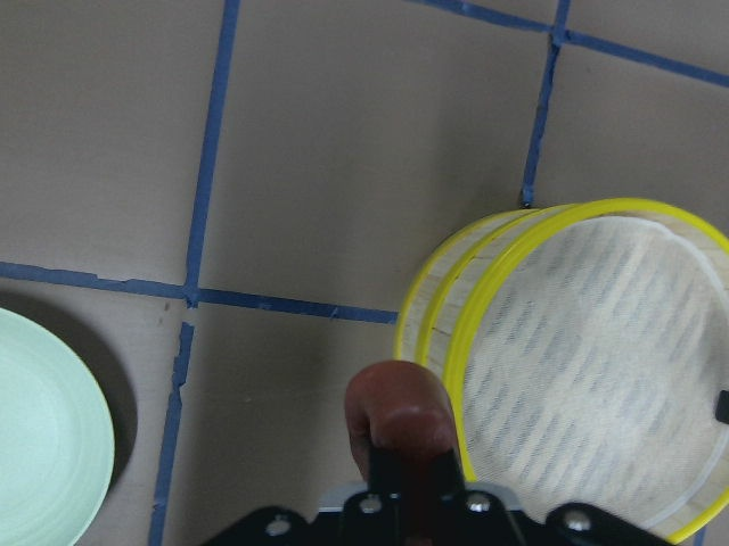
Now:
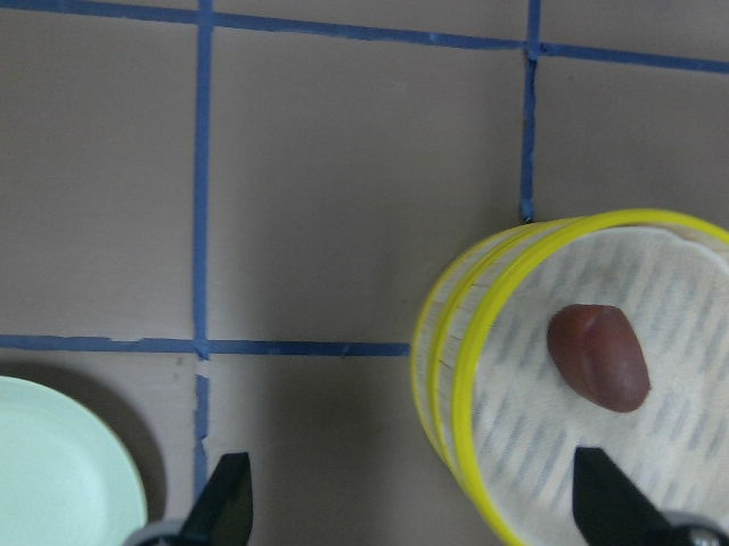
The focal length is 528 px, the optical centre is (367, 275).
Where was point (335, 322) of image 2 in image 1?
[327, 284]
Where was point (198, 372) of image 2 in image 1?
[184, 319]
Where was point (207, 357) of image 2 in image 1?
[196, 305]
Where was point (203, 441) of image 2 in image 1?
[180, 389]
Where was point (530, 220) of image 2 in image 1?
[528, 205]
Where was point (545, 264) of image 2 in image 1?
[545, 245]
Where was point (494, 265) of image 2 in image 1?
[497, 241]
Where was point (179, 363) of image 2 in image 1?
[165, 308]
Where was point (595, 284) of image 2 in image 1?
[587, 270]
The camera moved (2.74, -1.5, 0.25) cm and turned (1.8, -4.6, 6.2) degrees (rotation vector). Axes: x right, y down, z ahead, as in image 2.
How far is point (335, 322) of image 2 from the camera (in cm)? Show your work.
In image 1: (327, 284)
Lens distortion: small
With the camera's turn undone = (327, 284) rotated by (-1.8, 4.6, -6.2) degrees = (371, 303)
Disparity in x = 371 - 335 = 36 px
Pixels from centre = 371 - 367 = 4 px
Depth = (focal length × move right - pixels from centre × move ahead) / disparity = (528 × 2.74 - 4 × 0.25) / 36 = (1446.72 - 1) / 36 = 1445.72 / 36 = 40.2 cm
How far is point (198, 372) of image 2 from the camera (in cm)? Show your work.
In image 1: (184, 319)
Lens distortion: small
With the camera's turn undone = (184, 319) rotated by (-1.8, 4.6, -6.2) degrees = (236, 351)
Disparity in x = 236 - 198 = 38 px
Pixels from centre = 236 - 367 = -131 px
Depth = (focal length × move right - pixels from centre × move ahead) / disparity = (528 × 2.74 - (-131) × 0.25) / 38 = (1446.72 - (-32.75)) / 38 = 1479.47 / 38 = 38.9 cm
